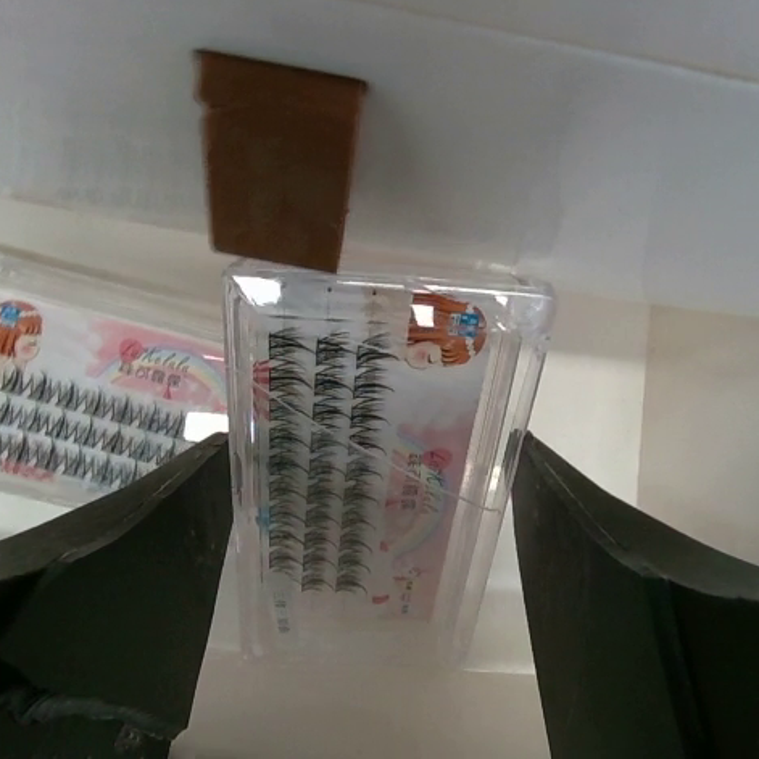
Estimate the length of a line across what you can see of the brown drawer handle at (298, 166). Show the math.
Actual span: about 2.0 cm
Opposite edges: (203, 150), (351, 175)
Apparent span = sqrt((351 - 203)^2 + (175 - 150)^2) = 150 px
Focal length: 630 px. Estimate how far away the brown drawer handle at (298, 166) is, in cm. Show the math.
Distance from the camera = focal length * actual span / apparent span = 630 * 2.0 / 150 = 8.4 cm
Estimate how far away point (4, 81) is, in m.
0.080
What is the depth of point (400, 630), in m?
0.157
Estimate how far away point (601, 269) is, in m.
0.123
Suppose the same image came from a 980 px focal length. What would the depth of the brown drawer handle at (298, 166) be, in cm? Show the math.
Distance from the camera = focal length * actual span / apparent span = 980 * 2.0 / 150 = 13.1 cm
